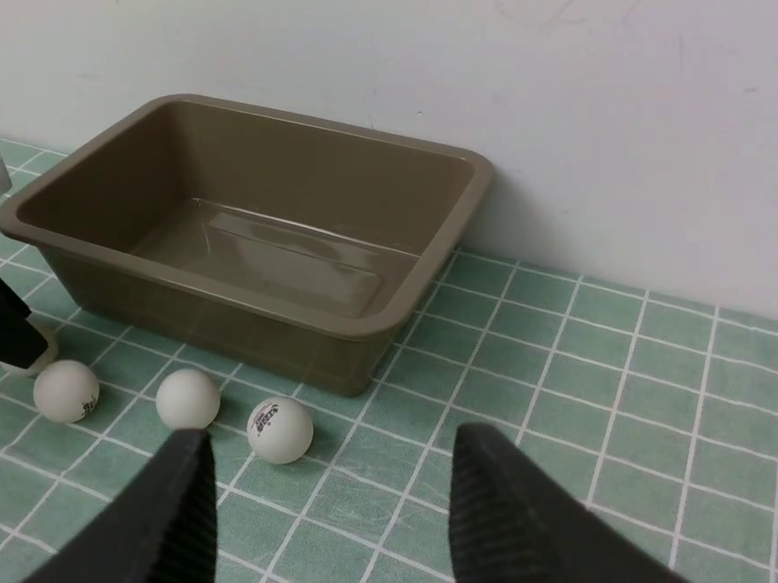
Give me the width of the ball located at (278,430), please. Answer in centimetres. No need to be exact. It's about 4 centimetres across.
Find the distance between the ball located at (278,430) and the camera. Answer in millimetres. Close to 477 millimetres.
